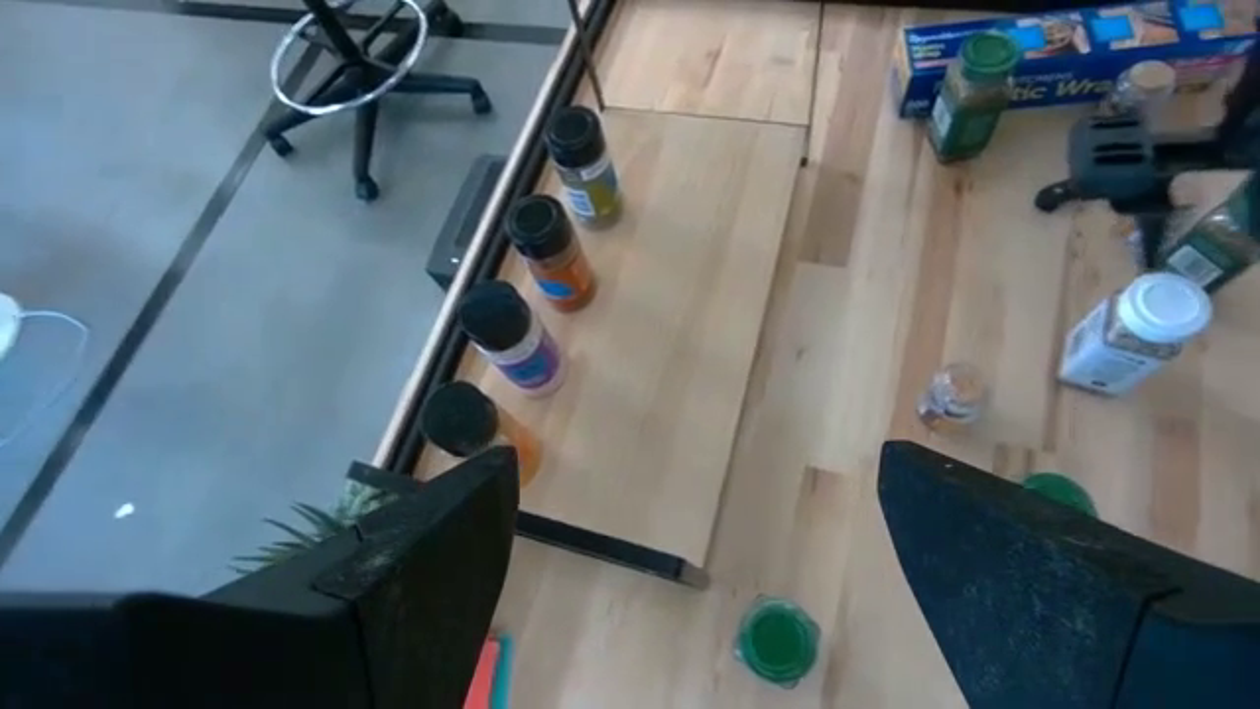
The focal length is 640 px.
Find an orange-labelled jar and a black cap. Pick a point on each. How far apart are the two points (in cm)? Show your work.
Orange-labelled jar: pixel (540, 229), depth ≈ 44.4 cm
Black cap: pixel (493, 312), depth ≈ 41.6 cm
Difference across the image ≈ 6.5 cm
Depth difference = 44.4 − 41.6 = 2.8 cm
Total distance = √(difference across the image² + depth difference²) = √(6.5² + 2.8²) = 7.1 cm
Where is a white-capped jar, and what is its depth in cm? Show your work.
Position in the image: (1131, 335)
Edges: (1066, 383), (1196, 285)
Size in pixels = √((1196 − 1066)² + (383 − 285)²) = 163 px
True size ≈ 11.0 cm
Depth = focal length × true size ÷ size in pixels = 640 × 11.0 ÷ 163 = 43.2 cm
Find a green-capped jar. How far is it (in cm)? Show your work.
Position in the image: (977, 85)
Edges: (943, 83), (1001, 112)
Size in pixels = √((1001 − 943)² + (112 − 83)²) = 65 px
True size ≈ 5.3 cm
Depth = focal length × true size ÷ size in pixels = 640 × 5.3 ÷ 65 = 52.2 cm
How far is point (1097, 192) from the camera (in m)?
0.35
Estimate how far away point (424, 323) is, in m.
1.55
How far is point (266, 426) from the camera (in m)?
1.52
